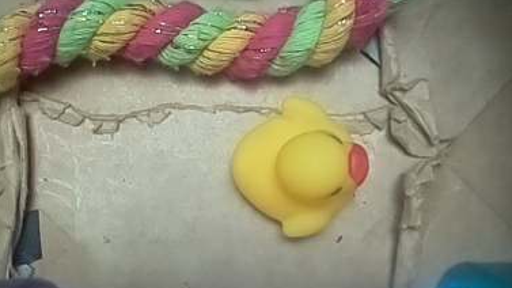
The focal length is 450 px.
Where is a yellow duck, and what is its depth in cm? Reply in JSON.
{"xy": [299, 169], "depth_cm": 10.7}
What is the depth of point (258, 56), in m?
0.119
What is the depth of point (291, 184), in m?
0.109
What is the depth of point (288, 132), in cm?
11.7
